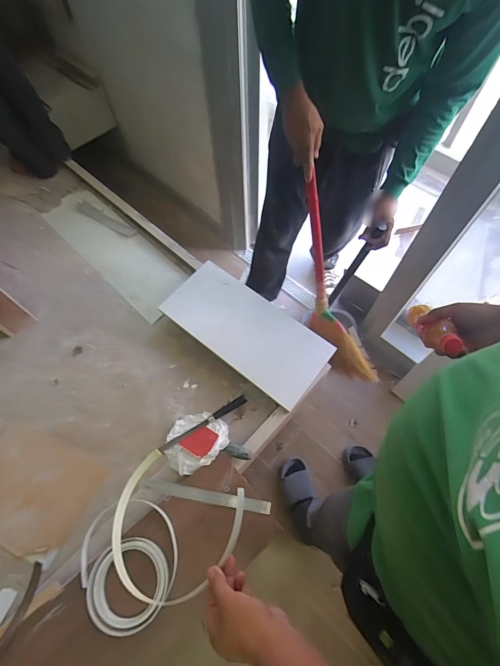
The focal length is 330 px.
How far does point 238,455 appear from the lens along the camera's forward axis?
0.884 m

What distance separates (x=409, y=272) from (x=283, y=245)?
0.432 metres

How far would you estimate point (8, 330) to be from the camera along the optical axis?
3.616 feet

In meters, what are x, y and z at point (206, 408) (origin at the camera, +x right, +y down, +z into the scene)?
(-0.133, 0.230, 1.007)

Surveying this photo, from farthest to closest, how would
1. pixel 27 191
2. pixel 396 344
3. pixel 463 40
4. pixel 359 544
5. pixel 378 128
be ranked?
1. pixel 27 191
2. pixel 396 344
3. pixel 378 128
4. pixel 463 40
5. pixel 359 544

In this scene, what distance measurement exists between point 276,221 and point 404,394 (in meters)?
0.816

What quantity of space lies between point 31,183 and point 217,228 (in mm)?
868

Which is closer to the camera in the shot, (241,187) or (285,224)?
(285,224)

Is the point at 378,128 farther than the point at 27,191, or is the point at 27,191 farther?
the point at 27,191

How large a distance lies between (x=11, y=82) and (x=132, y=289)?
0.917 m

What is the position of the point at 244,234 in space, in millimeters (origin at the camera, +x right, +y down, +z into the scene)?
(-31, -517, 1731)

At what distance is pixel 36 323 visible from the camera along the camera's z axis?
1.147 meters

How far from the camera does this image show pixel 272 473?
123.9cm

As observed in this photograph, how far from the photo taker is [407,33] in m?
0.670

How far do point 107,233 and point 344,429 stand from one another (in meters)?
1.235

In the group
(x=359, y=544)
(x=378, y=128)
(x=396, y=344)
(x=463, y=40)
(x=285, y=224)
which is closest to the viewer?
(x=359, y=544)

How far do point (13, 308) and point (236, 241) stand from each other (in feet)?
3.464

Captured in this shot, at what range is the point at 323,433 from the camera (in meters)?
1.312

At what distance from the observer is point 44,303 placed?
118.6cm

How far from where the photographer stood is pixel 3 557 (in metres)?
0.829

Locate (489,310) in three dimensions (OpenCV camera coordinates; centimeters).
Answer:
(38.0, -3.6, 52.0)

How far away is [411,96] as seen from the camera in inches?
31.89

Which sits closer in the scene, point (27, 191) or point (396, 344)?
point (396, 344)
